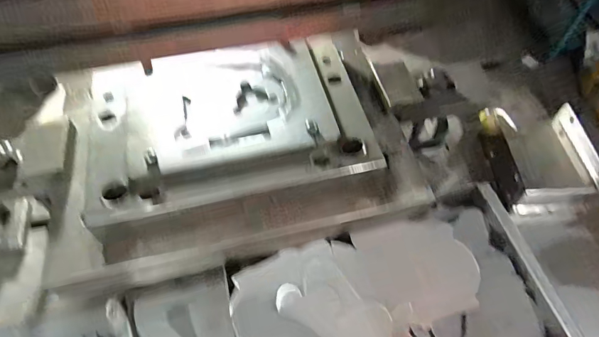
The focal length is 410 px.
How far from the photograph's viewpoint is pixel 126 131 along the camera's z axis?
47.8 centimetres

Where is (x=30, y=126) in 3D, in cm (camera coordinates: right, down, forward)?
(-34.2, -5.3, 53.0)

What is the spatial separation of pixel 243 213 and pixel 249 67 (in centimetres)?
20.1

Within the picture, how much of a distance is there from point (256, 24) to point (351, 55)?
0.167 metres

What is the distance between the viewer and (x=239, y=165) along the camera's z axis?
17.94 inches

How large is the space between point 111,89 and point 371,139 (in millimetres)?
327

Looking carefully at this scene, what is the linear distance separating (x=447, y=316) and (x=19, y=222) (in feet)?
1.993

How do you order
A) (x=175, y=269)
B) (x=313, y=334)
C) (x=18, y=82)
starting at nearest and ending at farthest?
(x=313, y=334)
(x=175, y=269)
(x=18, y=82)

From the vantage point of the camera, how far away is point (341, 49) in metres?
0.654

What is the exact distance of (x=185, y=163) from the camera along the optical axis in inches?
17.80

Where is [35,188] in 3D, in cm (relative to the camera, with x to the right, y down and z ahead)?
(-32.0, 2.4, 50.5)

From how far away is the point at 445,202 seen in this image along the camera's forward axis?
63.7 cm

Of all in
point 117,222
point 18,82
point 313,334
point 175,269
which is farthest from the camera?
point 18,82

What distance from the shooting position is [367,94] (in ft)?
1.928

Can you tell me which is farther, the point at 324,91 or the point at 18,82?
the point at 18,82

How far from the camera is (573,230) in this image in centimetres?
63.0

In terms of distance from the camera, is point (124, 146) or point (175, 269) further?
point (175, 269)

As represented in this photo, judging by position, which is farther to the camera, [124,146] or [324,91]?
[324,91]

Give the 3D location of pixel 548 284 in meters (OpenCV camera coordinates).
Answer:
(0.312, 0.146, 0.515)

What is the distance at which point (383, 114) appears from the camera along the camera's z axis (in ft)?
1.850

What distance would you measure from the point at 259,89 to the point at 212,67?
0.077 metres

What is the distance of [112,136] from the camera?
1.556 ft

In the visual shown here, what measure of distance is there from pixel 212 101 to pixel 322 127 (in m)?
0.142
